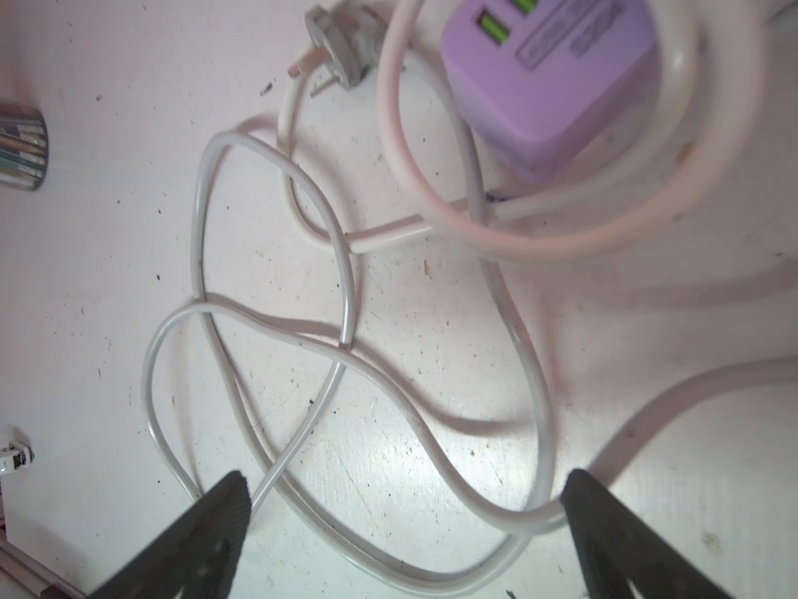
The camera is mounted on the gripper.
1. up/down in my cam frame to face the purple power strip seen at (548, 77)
up
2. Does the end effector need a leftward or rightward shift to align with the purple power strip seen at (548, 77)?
right
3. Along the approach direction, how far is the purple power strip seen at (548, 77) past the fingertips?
4.4 centimetres
